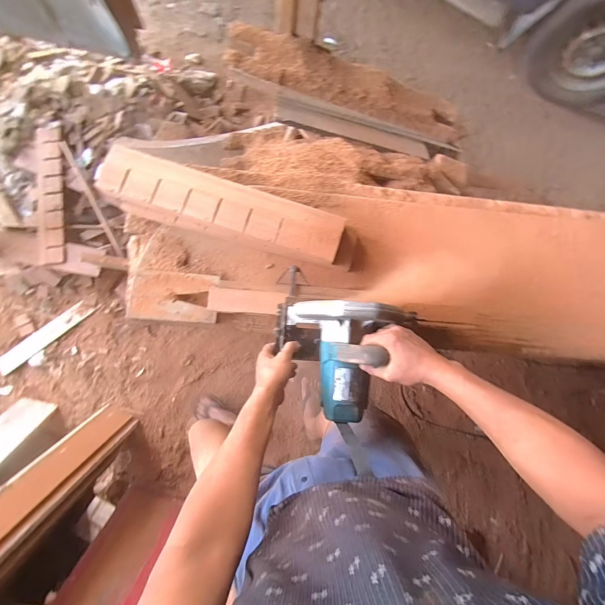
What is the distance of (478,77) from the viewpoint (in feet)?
6.172

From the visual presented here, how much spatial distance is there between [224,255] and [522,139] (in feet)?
6.727

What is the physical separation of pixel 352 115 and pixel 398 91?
0.542ft

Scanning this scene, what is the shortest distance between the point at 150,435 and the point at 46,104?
1.440 m

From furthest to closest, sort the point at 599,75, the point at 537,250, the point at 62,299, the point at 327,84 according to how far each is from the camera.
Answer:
the point at 599,75
the point at 62,299
the point at 327,84
the point at 537,250

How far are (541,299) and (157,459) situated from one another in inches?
56.53

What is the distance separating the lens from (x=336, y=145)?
2.980 ft

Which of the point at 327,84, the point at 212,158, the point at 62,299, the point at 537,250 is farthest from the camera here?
the point at 62,299

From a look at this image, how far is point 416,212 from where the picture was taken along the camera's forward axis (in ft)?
2.720

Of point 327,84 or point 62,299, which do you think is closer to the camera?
point 327,84

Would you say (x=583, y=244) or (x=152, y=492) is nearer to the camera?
(x=583, y=244)

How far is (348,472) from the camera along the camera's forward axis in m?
0.510

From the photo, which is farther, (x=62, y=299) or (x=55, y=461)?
(x=62, y=299)

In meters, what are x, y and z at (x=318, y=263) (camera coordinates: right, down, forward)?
(0.038, -0.091, 0.737)

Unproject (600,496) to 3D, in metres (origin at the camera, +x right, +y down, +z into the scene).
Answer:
(0.307, 0.199, 0.320)

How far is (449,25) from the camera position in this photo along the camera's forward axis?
1.783m

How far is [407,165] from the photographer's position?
0.928 m

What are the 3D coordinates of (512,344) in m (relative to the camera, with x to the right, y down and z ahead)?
(0.542, 0.108, 0.804)

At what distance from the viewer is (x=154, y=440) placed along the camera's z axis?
1275 millimetres

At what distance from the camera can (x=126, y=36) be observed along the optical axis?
1202mm

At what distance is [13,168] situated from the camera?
1291mm

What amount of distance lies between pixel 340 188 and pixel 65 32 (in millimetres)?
1297

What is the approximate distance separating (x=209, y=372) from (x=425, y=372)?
1.068 metres
